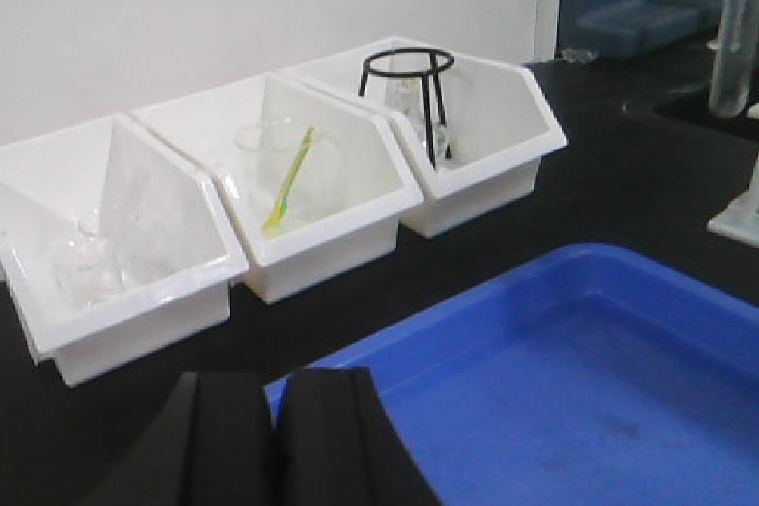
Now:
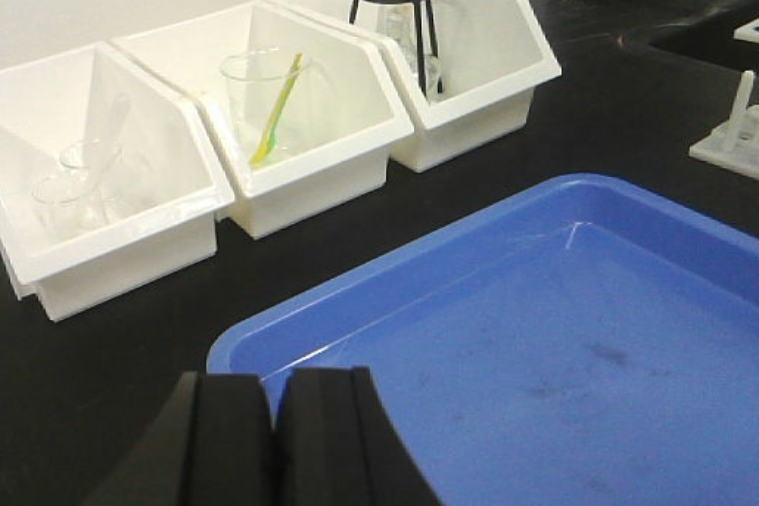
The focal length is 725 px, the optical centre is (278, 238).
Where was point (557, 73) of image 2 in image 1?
[563, 143]
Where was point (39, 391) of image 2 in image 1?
[54, 459]
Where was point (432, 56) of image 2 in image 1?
[440, 125]
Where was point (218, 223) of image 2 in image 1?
[232, 288]
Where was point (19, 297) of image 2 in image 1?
[37, 362]
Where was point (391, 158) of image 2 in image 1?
[401, 224]
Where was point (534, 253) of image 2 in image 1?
[544, 321]
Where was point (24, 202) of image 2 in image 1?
[43, 268]
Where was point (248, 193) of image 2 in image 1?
[261, 262]
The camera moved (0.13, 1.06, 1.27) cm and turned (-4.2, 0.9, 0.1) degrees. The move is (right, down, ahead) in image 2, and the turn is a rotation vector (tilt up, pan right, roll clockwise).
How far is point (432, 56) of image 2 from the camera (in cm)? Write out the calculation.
Same point in image 1: (440, 125)
Lens distortion: small
Corrected for the turn = (440, 125) rotated by (4.2, -0.9, -0.1) degrees = (430, 70)
Shift in y = 70 - 56 = 14 px
Pixels from centre = 70 - 238 = -168 px
Depth = (focal length · move down - pixels from centre · move ahead) / shift = (725 · 1.06 - (-168) · 1.27) / 14 = (768.5 - (-213.36)) / 14 = 981.86 / 14 = 70.1 cm
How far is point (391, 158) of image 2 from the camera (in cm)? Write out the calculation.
Same point in image 1: (401, 224)
Lens distortion: small
Corrected for the turn = (401, 224) rotated by (4.2, -0.9, -0.1) degrees = (390, 171)
Shift in y = 171 - 158 = 13 px
Pixels from centre = 171 - 238 = -67 px
Depth = (focal length · move down - pixels from centre · move ahead) / shift = (725 · 1.06 - (-67) · 1.27) / 13 = (768.5 - (-85.09)) / 13 = 853.59 / 13 = 65.7 cm
